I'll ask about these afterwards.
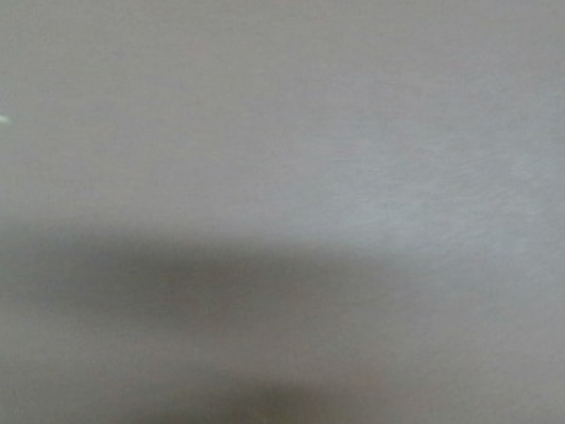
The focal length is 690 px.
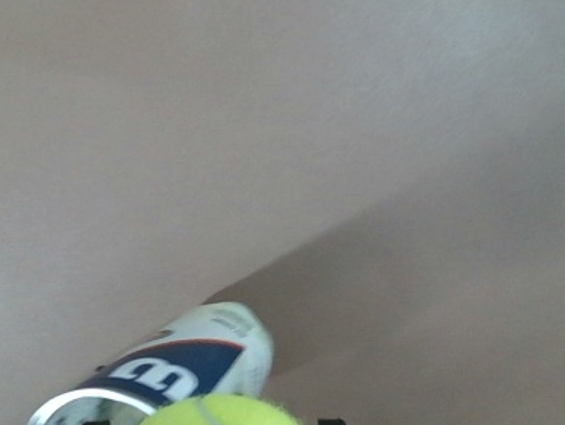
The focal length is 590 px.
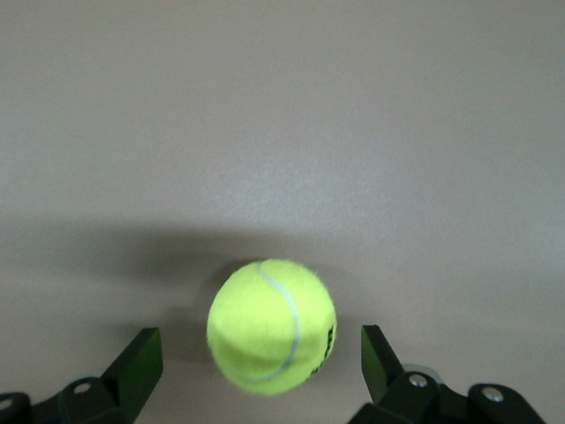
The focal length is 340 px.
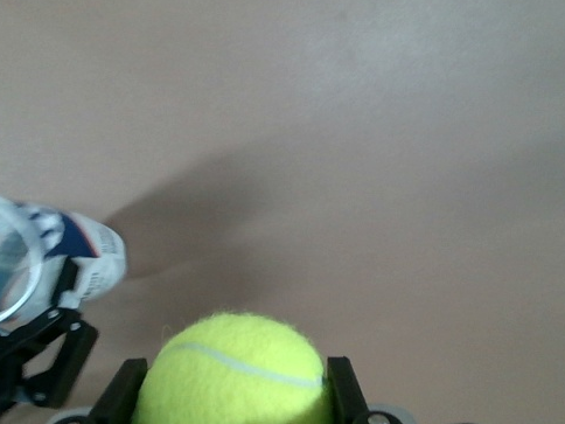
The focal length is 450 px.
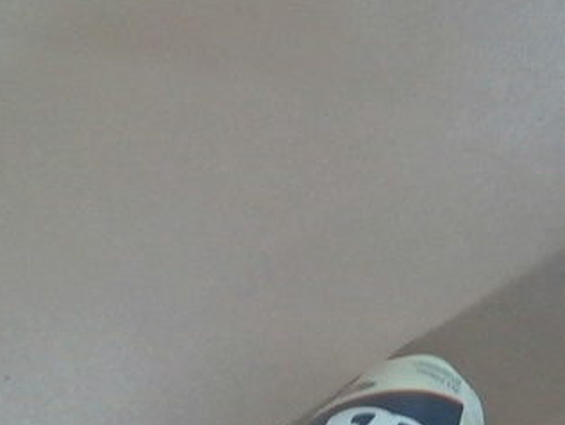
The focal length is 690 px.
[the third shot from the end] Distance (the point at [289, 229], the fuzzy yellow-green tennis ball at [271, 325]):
7.1 cm
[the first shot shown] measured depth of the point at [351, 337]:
27.3 cm
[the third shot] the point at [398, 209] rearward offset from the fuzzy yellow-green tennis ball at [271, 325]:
6.2 cm
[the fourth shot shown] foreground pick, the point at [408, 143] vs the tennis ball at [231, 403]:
the tennis ball at [231, 403]
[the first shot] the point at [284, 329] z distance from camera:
27.6 cm
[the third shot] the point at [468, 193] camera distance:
22.2 cm
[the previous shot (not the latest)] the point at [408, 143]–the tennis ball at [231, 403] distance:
40.0 cm
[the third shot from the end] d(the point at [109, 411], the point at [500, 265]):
23.1 cm
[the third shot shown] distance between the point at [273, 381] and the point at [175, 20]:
21.5 cm
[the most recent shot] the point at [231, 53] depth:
40.8 cm
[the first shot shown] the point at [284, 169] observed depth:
27.8 cm
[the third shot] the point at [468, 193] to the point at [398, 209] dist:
4.9 cm
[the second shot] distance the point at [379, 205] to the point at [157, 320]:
18.1 cm
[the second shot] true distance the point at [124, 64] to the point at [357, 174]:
18.1 cm
